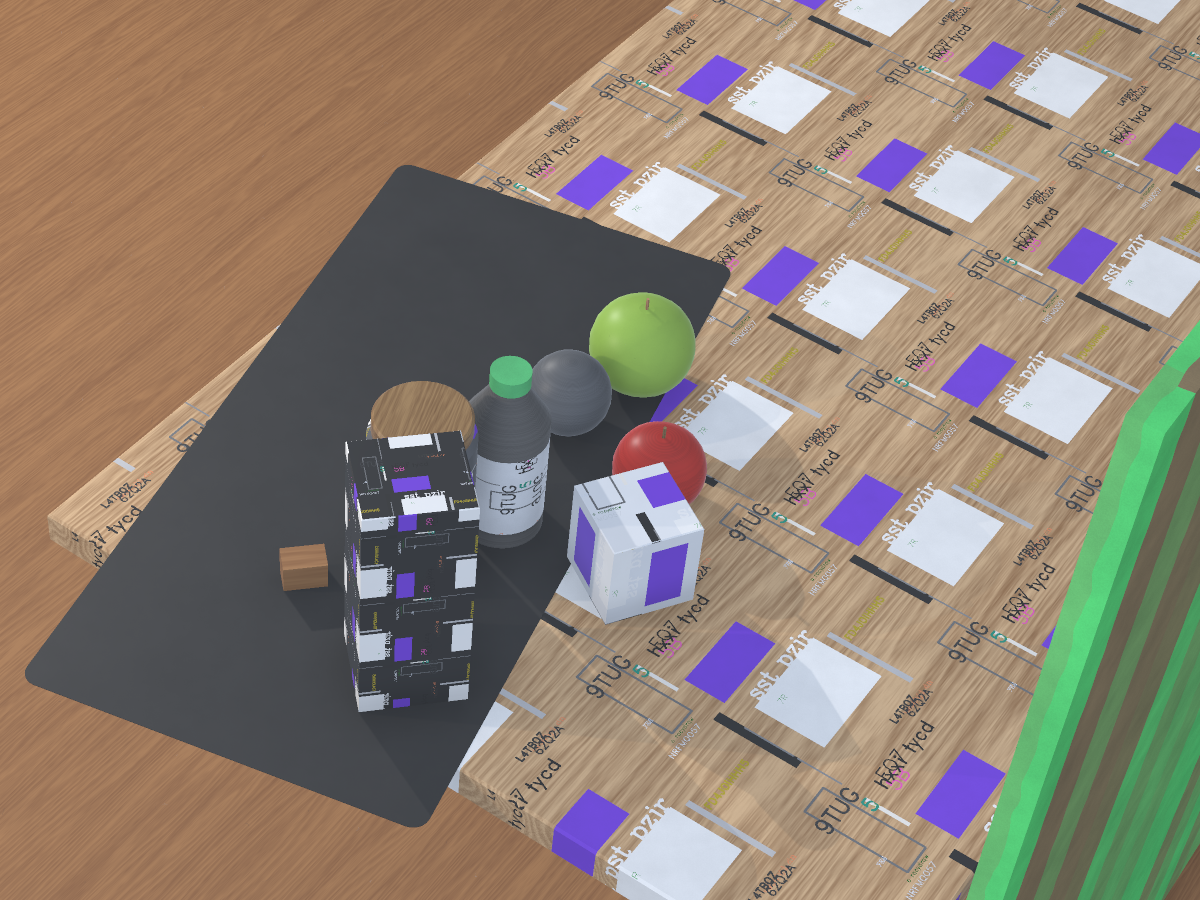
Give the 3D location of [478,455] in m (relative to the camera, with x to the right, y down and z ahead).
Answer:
(-0.087, 0.004, 1.755)

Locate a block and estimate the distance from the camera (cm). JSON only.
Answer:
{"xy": [303, 567], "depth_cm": 175.8}

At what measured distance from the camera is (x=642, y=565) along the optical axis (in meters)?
1.740

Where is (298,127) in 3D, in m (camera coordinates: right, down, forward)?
(-0.380, -0.406, 3.090)

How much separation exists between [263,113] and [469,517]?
1.632 metres

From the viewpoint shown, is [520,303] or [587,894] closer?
[520,303]

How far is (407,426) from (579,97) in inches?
23.75

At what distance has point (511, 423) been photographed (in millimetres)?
1736

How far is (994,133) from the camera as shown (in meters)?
2.212

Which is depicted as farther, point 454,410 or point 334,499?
point 334,499

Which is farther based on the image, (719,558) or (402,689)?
(719,558)

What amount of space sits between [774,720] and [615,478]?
8.16 inches

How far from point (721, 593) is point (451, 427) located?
252 millimetres

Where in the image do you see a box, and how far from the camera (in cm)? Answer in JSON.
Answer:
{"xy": [409, 569], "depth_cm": 160.2}

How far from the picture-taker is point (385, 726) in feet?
5.554

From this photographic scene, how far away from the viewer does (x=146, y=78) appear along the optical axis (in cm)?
313.5

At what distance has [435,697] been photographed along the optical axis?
1705 mm

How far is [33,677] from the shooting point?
5.572 feet

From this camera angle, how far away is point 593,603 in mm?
1784
